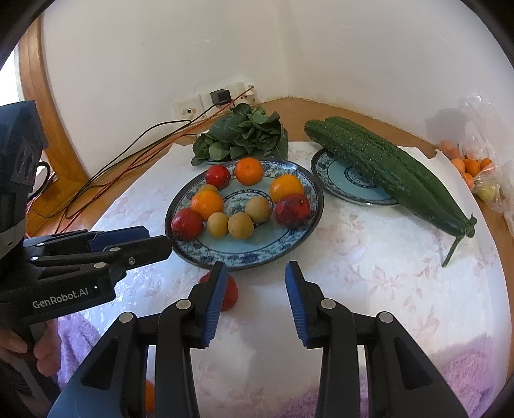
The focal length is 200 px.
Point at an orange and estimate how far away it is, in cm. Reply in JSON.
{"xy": [286, 185], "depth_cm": 19.3}
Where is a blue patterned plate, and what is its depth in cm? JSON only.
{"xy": [336, 176], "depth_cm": 23.9}
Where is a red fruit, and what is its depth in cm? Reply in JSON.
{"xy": [188, 222], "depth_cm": 18.2}
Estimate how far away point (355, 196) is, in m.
0.20
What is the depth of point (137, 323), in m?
0.06
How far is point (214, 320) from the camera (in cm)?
7.8
